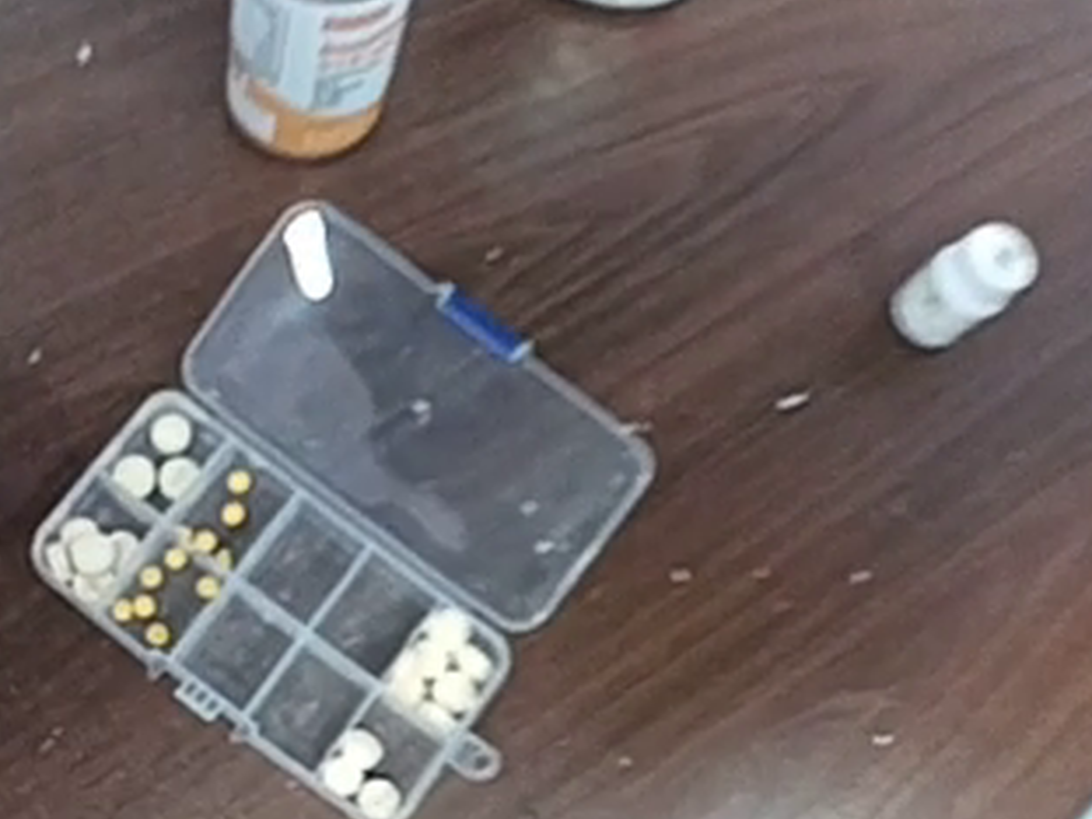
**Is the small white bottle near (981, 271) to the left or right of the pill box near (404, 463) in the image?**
Right.

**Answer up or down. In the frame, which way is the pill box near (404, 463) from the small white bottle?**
Down.

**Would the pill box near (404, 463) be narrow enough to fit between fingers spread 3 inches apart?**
No.

